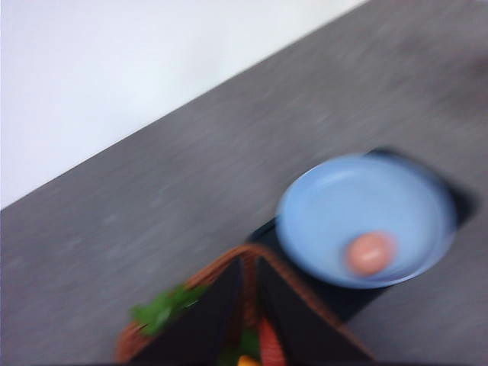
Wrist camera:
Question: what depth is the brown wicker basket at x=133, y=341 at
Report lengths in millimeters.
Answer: 372 millimeters.

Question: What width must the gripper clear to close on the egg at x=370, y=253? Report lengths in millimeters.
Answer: Around 65 millimeters across.

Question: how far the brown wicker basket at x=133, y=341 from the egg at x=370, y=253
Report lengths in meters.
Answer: Roughly 0.282 meters.

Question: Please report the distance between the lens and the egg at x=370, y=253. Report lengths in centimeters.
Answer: About 40.8 centimeters from the camera.

